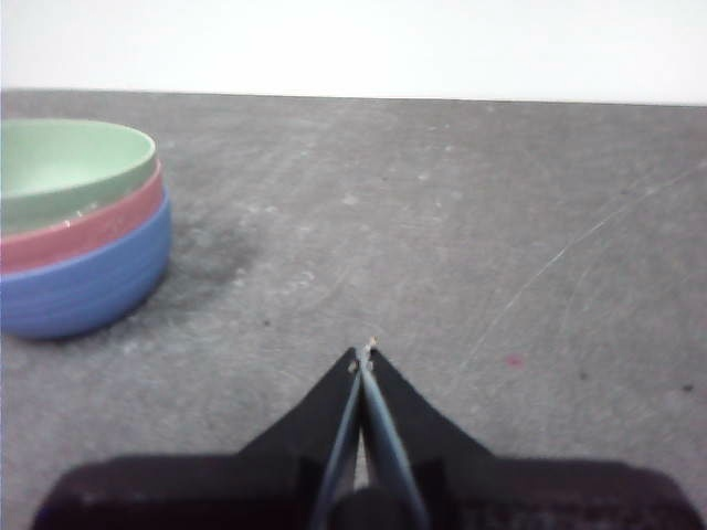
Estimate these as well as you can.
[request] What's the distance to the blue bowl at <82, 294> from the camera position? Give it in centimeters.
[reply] 28.5
